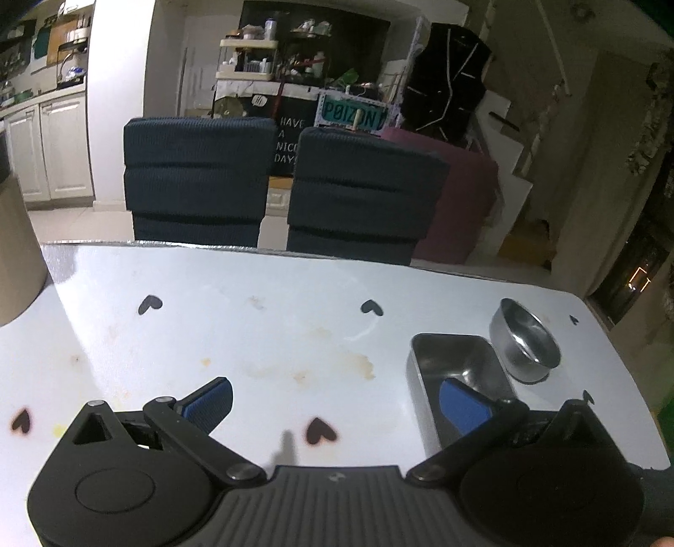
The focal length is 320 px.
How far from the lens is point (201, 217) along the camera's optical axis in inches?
27.64

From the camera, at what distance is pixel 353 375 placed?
0.981 ft

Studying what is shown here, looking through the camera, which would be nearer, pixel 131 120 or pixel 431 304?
pixel 431 304

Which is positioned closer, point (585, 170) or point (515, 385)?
point (515, 385)

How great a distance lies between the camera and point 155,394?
23.4 centimetres

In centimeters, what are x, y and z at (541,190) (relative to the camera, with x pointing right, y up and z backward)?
(174.0, 99.1, -211.5)

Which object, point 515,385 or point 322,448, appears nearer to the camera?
point 322,448

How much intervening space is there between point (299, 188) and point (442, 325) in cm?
47.4

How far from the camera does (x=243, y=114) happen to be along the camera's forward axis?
1499mm

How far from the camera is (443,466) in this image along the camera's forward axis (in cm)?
6.1

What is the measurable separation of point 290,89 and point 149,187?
1.23 m

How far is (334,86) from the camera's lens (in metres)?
1.50

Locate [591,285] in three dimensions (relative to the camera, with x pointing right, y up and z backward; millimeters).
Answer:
(2061, 172, -1917)

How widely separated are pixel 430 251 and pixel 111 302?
6.202 ft

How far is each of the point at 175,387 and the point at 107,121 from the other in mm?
1952

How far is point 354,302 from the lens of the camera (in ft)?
1.23

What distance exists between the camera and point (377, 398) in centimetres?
28.6

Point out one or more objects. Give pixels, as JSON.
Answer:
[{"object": "brown cylinder", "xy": [14, 248]}]
